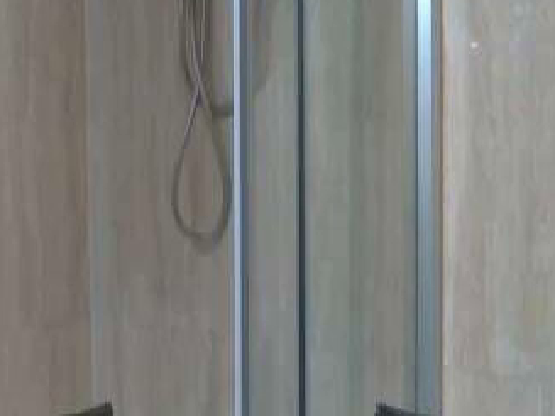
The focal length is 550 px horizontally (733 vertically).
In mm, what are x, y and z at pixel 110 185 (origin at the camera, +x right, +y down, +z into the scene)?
(-412, -44, 1327)

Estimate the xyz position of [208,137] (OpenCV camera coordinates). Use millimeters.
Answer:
(-147, -112, 1165)

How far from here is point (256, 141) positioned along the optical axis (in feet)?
3.558

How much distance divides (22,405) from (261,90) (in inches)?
30.66

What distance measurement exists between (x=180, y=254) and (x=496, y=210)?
64.6 cm

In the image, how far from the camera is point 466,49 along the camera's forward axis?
0.884 m

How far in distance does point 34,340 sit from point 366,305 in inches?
31.09

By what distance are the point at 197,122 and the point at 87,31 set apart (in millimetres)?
419

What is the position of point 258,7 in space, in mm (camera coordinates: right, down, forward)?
(-40, -297, 1101)

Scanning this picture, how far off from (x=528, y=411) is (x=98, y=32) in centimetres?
111.2

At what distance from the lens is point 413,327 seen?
93.5 centimetres

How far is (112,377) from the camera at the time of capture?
1321 millimetres

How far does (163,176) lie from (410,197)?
22.35 inches

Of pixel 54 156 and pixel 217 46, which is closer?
pixel 217 46

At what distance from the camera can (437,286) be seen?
0.904 metres

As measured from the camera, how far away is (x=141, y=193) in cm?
126.9

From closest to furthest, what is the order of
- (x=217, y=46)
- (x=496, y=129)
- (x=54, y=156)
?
(x=496, y=129) → (x=217, y=46) → (x=54, y=156)

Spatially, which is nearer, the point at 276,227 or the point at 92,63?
the point at 276,227

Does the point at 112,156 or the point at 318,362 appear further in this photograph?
the point at 112,156

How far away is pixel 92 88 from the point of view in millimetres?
1369

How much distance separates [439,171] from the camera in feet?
2.952

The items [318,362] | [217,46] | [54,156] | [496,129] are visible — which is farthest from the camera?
[54,156]

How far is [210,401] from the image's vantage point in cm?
115.8
